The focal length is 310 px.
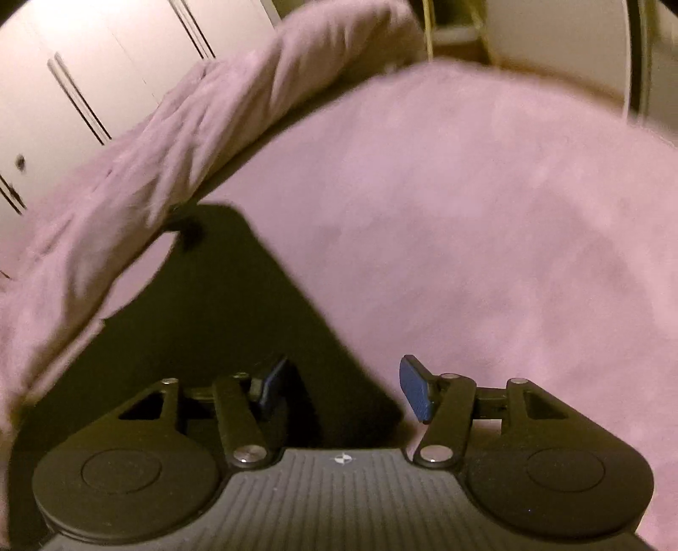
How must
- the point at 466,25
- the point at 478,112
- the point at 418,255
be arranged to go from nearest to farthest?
1. the point at 418,255
2. the point at 478,112
3. the point at 466,25

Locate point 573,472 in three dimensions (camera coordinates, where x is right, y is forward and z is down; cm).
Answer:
(4.5, 4.1, 3.7)

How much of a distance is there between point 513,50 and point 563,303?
206.4 cm

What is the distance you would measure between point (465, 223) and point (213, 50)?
2.009 metres

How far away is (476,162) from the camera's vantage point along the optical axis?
268mm

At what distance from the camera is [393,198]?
27.5cm

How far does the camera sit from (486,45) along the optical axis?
1424mm

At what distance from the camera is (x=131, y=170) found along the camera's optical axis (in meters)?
0.394

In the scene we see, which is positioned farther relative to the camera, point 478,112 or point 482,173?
point 478,112

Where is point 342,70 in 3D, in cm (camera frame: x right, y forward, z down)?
(0.0, 47.4, -38.1)

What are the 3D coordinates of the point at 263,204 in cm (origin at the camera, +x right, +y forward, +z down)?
(-9.2, 34.9, -9.2)

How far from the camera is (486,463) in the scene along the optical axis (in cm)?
5.0

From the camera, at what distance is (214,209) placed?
10.43 inches

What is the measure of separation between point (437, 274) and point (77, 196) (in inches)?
41.17

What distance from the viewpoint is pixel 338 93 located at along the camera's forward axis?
0.509m

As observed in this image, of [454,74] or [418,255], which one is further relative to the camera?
[454,74]

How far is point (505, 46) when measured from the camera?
134.6 cm

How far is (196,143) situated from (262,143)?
113 millimetres

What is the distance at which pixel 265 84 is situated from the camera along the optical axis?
41.3cm

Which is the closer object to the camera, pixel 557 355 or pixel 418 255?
pixel 557 355

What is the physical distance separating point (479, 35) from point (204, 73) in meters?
1.648

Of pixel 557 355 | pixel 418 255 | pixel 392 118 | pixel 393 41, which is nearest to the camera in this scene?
pixel 557 355

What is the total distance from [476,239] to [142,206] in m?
0.439
